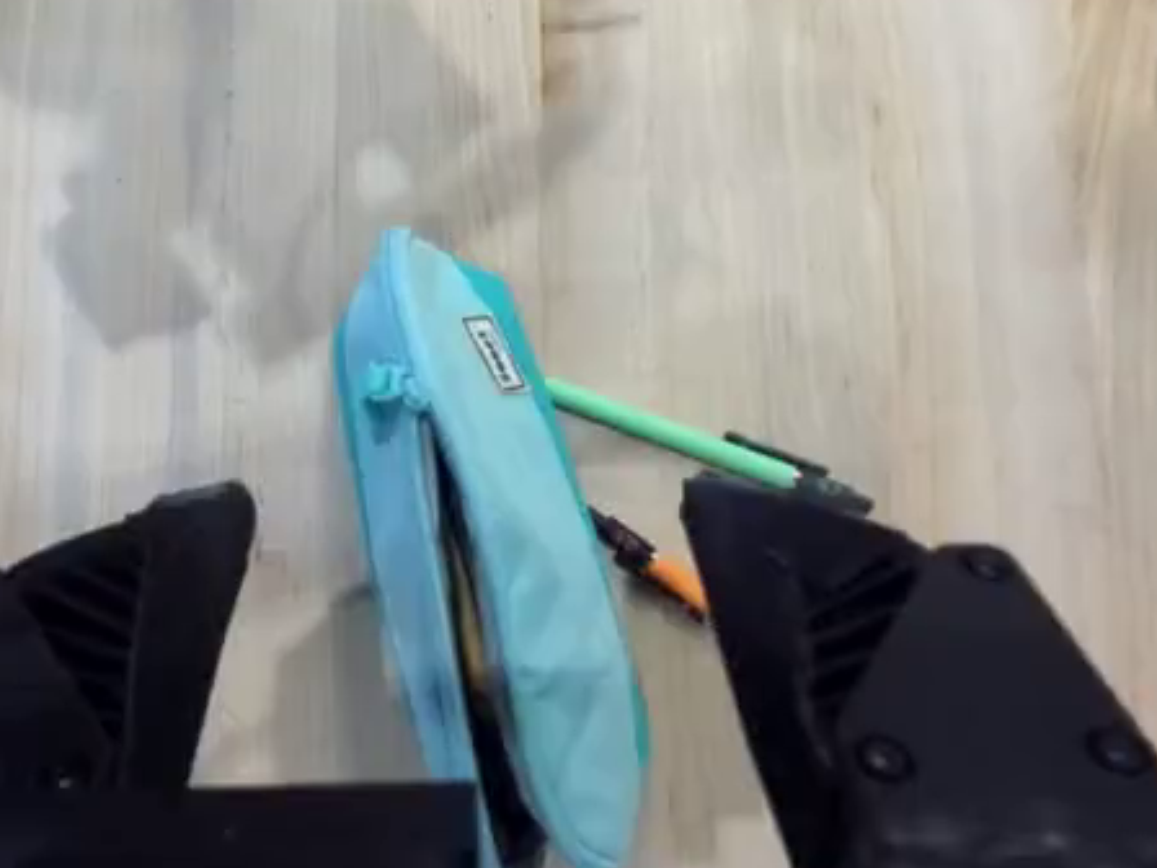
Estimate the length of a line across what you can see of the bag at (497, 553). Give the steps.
Actual size ≈ 8.1 cm
Edges: (379, 591), (591, 524)
Size in pixels = sqrt((591 - 379)^2 + (591 - 524)^2) = 222 px
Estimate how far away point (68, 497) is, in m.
0.396
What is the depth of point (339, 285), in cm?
40.7
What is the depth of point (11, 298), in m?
0.410
